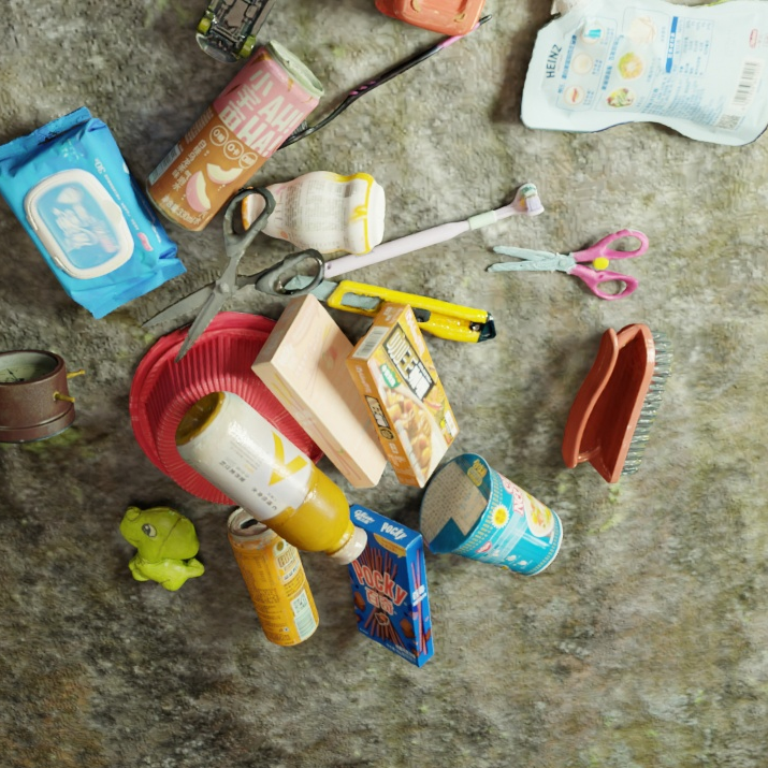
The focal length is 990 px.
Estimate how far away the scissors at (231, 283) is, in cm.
77.6
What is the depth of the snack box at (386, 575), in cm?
96.5
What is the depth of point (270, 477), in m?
0.785
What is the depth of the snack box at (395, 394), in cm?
84.6
